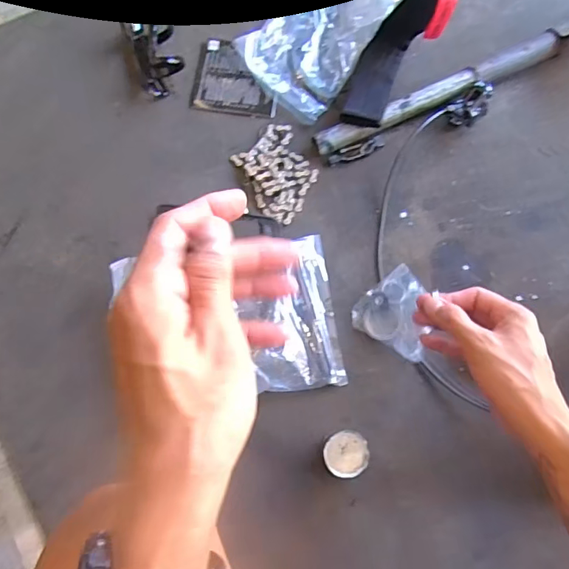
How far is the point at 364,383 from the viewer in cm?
65.2

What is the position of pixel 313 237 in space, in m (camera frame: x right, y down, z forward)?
(0.041, -0.065, 0.683)

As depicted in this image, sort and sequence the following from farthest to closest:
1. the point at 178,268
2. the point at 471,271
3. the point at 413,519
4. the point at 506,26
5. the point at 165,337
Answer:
the point at 506,26 → the point at 471,271 → the point at 413,519 → the point at 178,268 → the point at 165,337

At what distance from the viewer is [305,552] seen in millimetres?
603

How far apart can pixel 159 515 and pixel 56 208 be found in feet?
2.023

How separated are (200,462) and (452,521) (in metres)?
0.523

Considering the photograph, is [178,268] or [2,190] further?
[2,190]

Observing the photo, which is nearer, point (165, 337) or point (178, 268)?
point (165, 337)

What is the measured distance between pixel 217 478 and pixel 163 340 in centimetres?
6.4

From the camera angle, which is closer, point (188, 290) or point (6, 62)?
point (188, 290)

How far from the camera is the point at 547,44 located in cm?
72.4

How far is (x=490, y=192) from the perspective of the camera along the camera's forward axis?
72.5 centimetres

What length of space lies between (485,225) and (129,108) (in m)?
0.559

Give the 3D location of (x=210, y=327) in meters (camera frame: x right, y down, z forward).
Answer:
(-0.033, 0.020, 0.219)

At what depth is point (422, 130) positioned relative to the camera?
72.6 cm

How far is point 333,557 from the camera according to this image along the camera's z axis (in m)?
0.603

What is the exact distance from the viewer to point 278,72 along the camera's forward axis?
2.433ft

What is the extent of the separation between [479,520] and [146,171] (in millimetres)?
660

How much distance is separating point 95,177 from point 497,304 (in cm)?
58.0

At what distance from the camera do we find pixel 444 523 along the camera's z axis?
60.8 cm

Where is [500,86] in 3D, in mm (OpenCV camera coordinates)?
(335, -308, 755)

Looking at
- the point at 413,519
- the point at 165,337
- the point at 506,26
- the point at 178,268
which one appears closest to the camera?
the point at 165,337

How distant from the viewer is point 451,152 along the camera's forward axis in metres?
0.736
